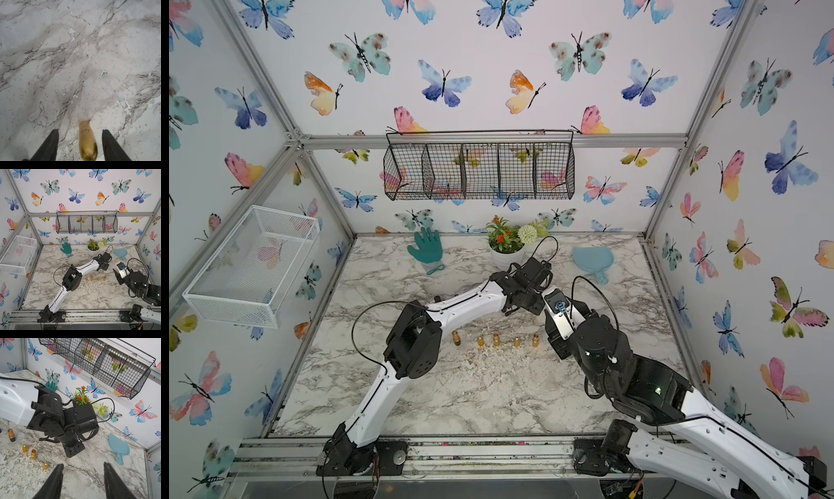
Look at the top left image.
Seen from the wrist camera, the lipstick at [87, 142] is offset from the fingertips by 0.3 in right.
